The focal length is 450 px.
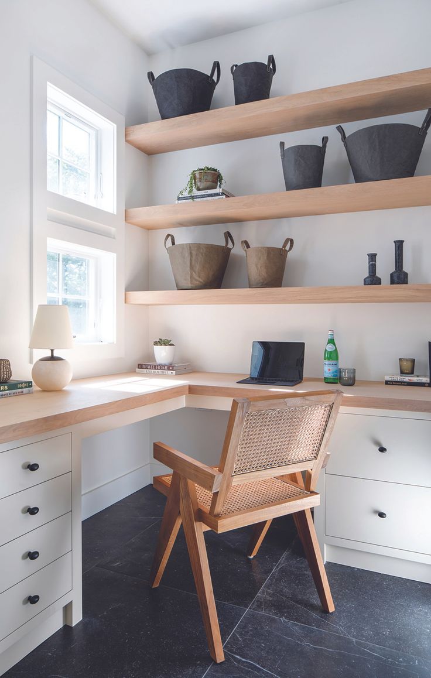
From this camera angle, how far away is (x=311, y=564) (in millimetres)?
1652

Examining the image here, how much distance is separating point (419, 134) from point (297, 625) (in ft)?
6.95

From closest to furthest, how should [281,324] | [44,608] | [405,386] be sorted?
[44,608] < [405,386] < [281,324]

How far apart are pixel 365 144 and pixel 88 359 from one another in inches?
69.6

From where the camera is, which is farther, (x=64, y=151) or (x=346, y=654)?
(x=64, y=151)

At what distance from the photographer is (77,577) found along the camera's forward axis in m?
1.55

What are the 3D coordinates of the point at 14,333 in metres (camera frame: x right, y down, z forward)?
(-0.88, -0.02, 1.98)

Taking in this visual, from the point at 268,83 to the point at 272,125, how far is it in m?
0.22

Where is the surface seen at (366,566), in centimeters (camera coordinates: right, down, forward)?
(65, 97, 193)

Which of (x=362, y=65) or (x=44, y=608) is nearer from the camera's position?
(x=44, y=608)

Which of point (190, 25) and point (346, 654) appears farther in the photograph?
point (190, 25)

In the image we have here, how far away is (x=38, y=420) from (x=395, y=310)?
5.97 feet

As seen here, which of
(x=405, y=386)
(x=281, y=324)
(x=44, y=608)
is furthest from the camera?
(x=281, y=324)

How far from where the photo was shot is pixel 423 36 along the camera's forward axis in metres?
2.29

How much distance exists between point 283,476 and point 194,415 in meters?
1.08

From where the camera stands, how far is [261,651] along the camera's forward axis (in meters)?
1.43

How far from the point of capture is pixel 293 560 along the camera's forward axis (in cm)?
201

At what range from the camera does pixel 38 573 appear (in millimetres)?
1392

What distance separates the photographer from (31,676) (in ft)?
4.35

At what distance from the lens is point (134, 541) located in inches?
84.4

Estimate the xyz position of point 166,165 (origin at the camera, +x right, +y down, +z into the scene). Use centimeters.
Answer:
(-32, -113, 293)

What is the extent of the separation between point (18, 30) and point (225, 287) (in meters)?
1.60

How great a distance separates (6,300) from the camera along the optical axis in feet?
6.36
